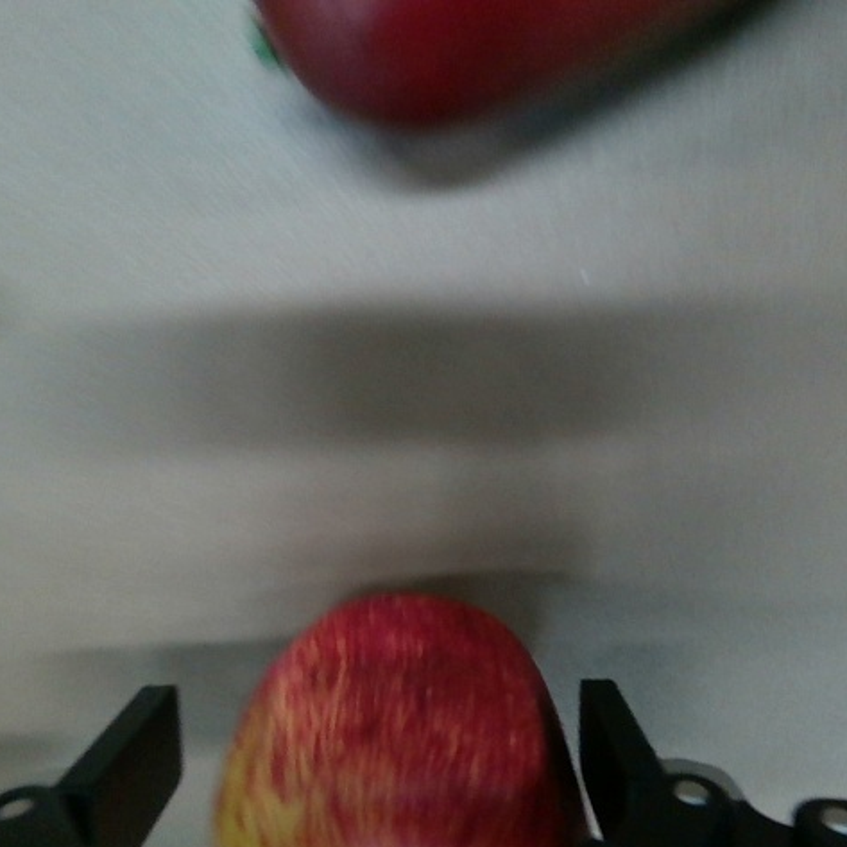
The apple @ (398, 735) is located 5.4cm from the end effector's fingertips.
